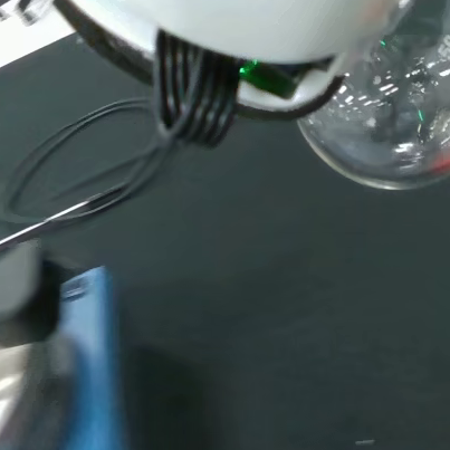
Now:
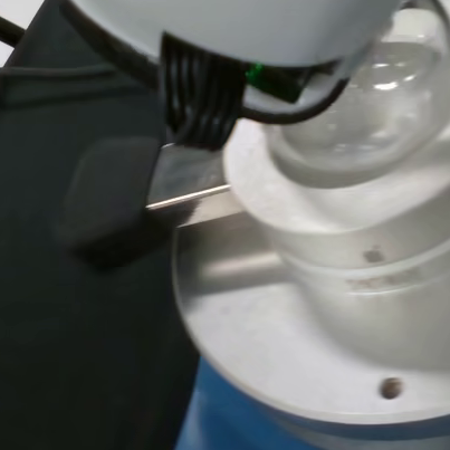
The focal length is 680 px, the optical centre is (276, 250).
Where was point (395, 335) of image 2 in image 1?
out of view
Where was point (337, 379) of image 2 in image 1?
out of view
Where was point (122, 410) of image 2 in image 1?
out of view
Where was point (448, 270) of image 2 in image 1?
out of view
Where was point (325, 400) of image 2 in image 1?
out of view
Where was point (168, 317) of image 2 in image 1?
out of view
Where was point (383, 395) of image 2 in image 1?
out of view
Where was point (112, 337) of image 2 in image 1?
out of view
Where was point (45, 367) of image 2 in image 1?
out of view
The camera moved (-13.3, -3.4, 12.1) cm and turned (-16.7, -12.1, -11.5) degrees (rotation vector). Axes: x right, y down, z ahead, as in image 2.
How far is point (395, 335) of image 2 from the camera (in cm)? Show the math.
Match in image 1: out of view, so can't triangulate
Depth by eye ≈ 16.3 cm
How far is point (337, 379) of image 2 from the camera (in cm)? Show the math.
Match in image 1: out of view, so can't triangulate
Depth by eye ≈ 16.3 cm
